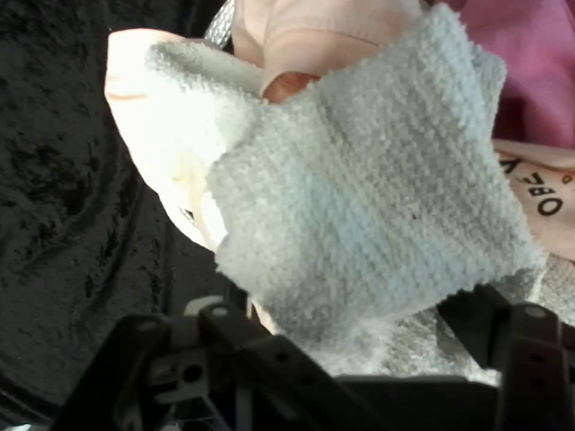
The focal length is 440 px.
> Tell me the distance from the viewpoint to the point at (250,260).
The point at (250,260) sits about 128 mm away.
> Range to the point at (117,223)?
336 mm, roughly.
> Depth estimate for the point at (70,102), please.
It's roughly 291 mm from the lens.
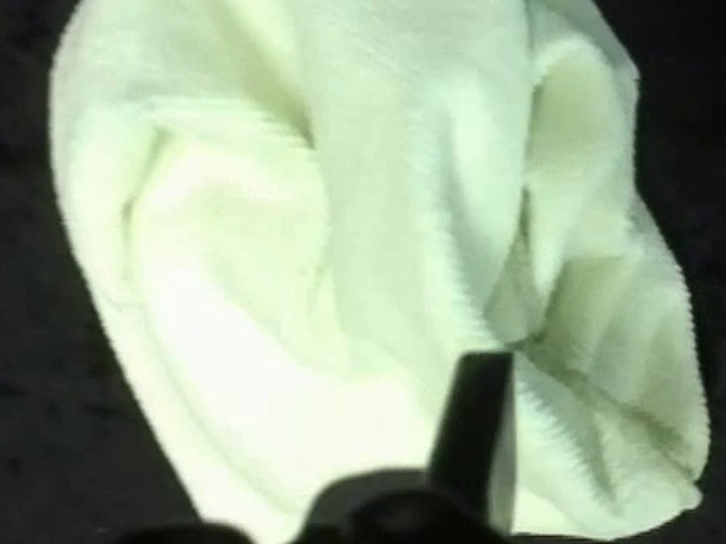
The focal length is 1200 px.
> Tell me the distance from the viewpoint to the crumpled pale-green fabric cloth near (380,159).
The crumpled pale-green fabric cloth near (380,159) sits about 272 mm away.
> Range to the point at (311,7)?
278 mm, roughly.
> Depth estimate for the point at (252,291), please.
It's roughly 303 mm from the lens.
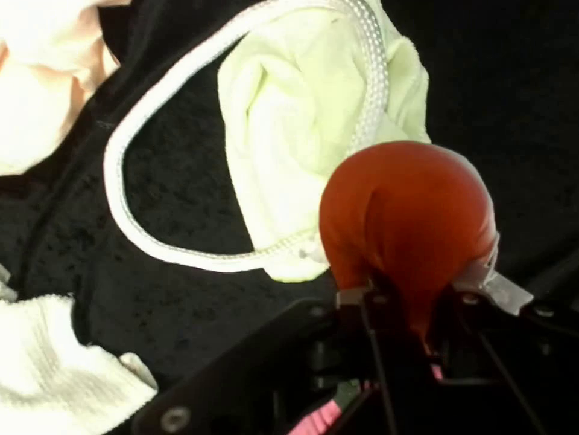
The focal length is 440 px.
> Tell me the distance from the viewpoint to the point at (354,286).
The point at (354,286) sits about 151 mm away.
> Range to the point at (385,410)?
78 mm, roughly.
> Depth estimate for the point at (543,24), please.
It's roughly 310 mm from the lens.
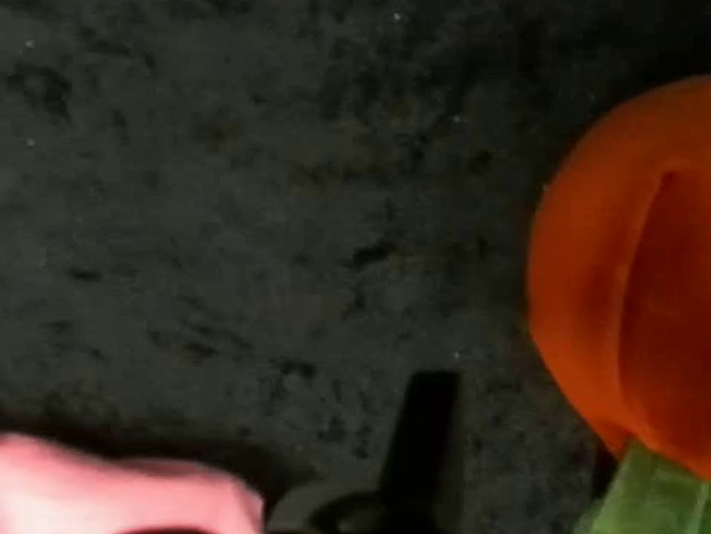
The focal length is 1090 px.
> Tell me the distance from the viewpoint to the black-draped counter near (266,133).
The black-draped counter near (266,133) sits about 219 mm away.
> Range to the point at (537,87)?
207 mm, roughly.
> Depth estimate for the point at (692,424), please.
It's roughly 160 mm from the lens.
